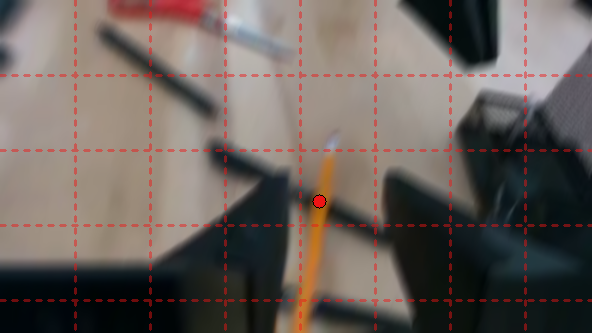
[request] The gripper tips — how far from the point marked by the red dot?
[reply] ~5.4 inches
